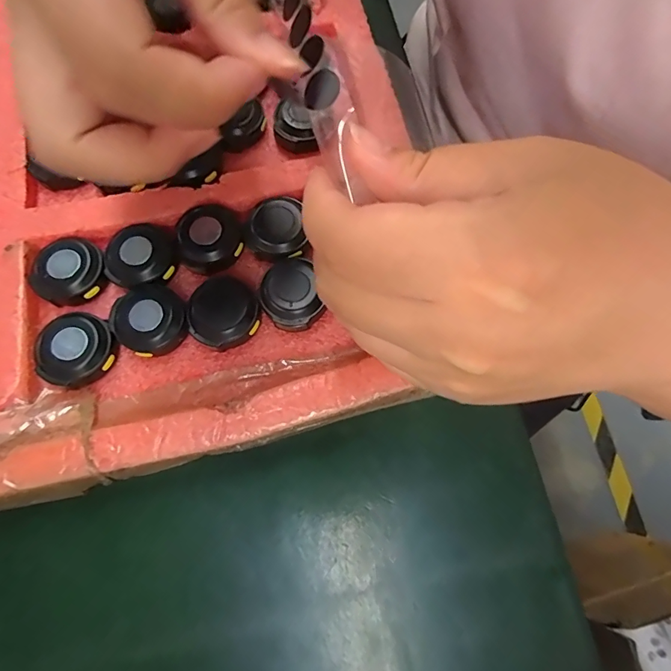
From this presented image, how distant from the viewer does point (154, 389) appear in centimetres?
18.1

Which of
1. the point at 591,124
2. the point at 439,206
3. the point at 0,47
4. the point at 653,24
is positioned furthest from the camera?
the point at 0,47

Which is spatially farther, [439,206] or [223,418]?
[223,418]

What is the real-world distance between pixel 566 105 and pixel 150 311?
0.20 meters

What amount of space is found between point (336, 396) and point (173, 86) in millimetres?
112

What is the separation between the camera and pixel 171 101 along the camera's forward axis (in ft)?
0.36

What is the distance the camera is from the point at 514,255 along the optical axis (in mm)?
94

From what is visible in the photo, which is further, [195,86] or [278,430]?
[278,430]

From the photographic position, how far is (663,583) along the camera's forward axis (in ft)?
1.91

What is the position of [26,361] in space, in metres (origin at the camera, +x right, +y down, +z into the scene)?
(-0.126, 0.010, 0.178)

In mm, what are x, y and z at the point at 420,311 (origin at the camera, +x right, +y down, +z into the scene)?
(21, -6, 108)

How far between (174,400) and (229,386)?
23mm

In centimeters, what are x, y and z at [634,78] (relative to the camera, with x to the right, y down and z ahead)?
(11.4, -9.8, 16.5)

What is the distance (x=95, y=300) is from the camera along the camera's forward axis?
0.19m

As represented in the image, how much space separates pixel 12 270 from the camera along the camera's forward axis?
187 millimetres

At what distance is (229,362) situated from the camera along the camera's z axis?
0.611 ft

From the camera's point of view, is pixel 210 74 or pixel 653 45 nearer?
pixel 210 74

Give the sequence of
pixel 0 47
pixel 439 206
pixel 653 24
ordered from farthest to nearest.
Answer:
pixel 0 47 > pixel 653 24 > pixel 439 206

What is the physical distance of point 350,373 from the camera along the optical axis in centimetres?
17.1

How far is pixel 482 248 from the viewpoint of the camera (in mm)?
95

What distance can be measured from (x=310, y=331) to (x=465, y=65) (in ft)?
0.67

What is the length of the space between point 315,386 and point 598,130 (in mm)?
162

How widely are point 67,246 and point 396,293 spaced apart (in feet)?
0.52
